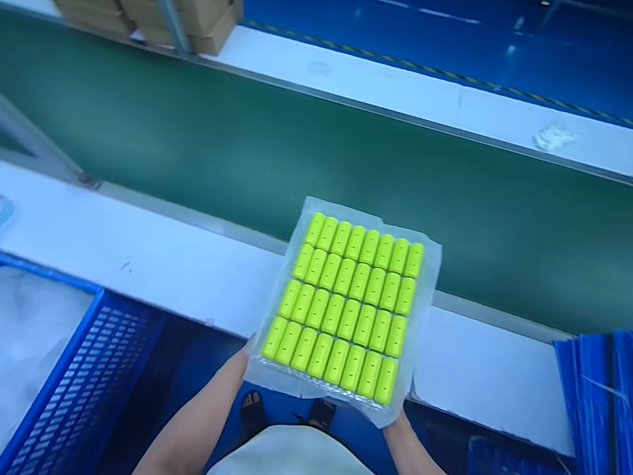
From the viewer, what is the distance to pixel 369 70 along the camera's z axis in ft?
4.077

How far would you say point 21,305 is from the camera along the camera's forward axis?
88.3 centimetres

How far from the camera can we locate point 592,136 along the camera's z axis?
1.053 metres

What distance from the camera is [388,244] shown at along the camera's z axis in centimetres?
62.0

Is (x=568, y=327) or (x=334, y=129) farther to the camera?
(x=568, y=327)

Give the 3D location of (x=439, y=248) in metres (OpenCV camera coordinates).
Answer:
(0.480, 0.044, 1.129)

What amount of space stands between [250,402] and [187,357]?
40.3 centimetres

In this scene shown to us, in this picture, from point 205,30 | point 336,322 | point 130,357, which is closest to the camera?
point 336,322

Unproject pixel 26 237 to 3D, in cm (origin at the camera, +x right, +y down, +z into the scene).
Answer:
(-81.9, -0.1, 81.9)

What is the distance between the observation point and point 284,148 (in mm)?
1109

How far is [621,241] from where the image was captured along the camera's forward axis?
103.1 cm

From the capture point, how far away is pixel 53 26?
1196mm

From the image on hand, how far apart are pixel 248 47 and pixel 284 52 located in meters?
0.161

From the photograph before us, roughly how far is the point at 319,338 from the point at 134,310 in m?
0.738

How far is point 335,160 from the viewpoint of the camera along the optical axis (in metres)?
1.112

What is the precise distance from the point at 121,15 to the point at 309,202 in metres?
1.194

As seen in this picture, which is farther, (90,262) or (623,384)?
(90,262)

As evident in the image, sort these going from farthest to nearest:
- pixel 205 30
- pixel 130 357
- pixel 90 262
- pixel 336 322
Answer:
pixel 205 30
pixel 130 357
pixel 90 262
pixel 336 322

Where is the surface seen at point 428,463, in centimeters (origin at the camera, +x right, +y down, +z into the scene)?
(19.2, 38.9, 50.0)

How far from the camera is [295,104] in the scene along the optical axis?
3.486ft

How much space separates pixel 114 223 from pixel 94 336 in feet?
1.049

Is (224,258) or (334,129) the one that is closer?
(224,258)

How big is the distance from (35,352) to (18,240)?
31.8 cm
